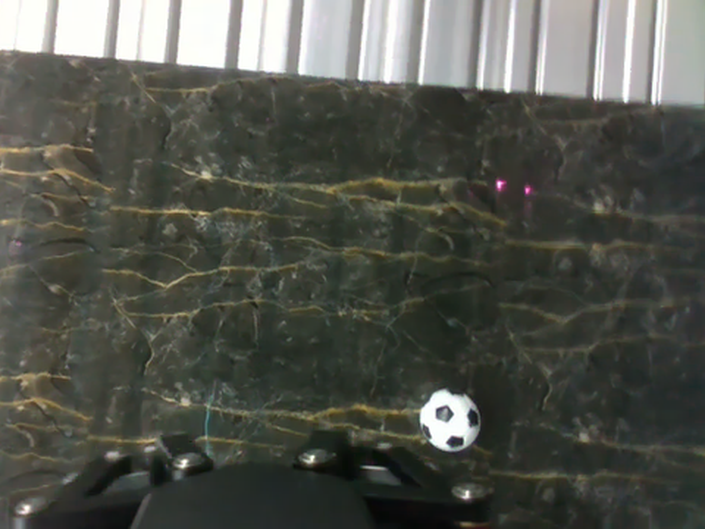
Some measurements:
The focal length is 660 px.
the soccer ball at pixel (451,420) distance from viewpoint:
15.7 in
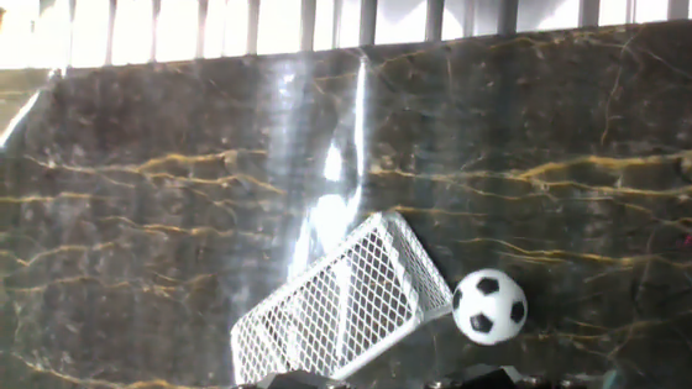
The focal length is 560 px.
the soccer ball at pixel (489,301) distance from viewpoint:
10.1 in
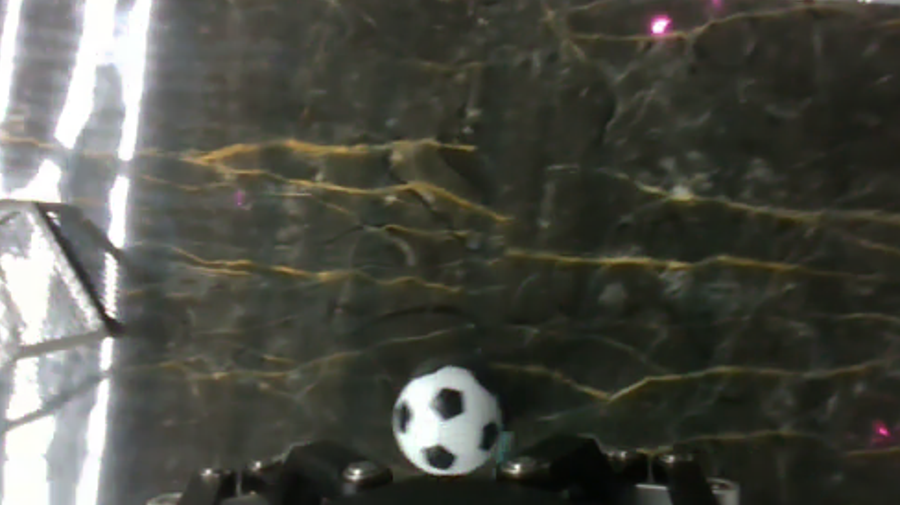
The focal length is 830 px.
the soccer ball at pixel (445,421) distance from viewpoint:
10.5 in
